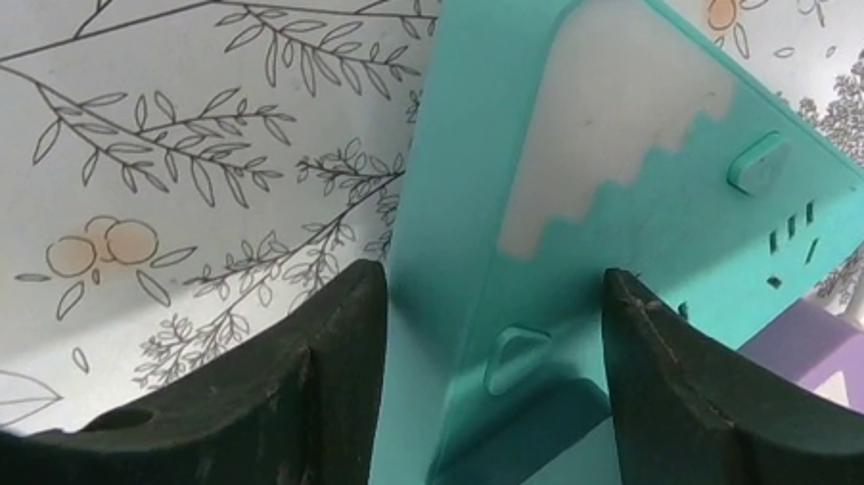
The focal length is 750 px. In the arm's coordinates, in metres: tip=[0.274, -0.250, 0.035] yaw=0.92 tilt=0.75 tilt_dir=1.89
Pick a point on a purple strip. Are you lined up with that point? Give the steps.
Purple strip: pixel (813, 342)
Going straight down, the gripper lands at: (489, 280)
Gap right in the picture ≈ 0.110 m
Gap up in the picture ≈ -0.043 m
Picture right, in the arm's axes = (cos(yaw), sin(yaw)) = (cos(0.92), sin(0.92)) = (0.606, 0.796)
Picture up, in the arm's axes = (-sin(yaw), cos(yaw)) = (-0.796, 0.606)
Move = gap right × picture right + gap up × picture up = 0.110 × (0.606, 0.796) + (-0.043) × (-0.796, 0.606) = (0.101, 0.062) m
New position = tip + move = (0.274, -0.250) + (0.101, 0.062) = (0.375, -0.188) m
Length of the move = √(0.101² + 0.062²) = 0.119 m
Lined up (within 0.02 m)? 0.119 ≥ 0.02, so no
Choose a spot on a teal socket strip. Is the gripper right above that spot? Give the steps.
Teal socket strip: pixel (625, 167)
Going straight down, the gripper lands at: (489, 280)
Gap right in the picture ≈ 0.019 m
Gap up in the picture ≈ 0.025 m
Picture right, in the arm's axes = (cos(yaw), sin(yaw)) = (cos(0.92), sin(0.92)) = (0.606, 0.796)
Picture up, in the arm's axes = (-sin(yaw), cos(yaw)) = (-0.796, 0.606)
Move = gap right × picture right + gap up × picture up = 0.019 × (0.606, 0.796) + 0.025 × (-0.796, 0.606) = (-0.008, 0.030) m
New position = tip + move = (0.274, -0.250) + (-0.008, 0.030) = (0.266, -0.220) m
Length of the move = √((-0.008)² + 0.030²) = 0.031 m
Lined up (within 0.02 m)? 0.031 ≥ 0.02, so no
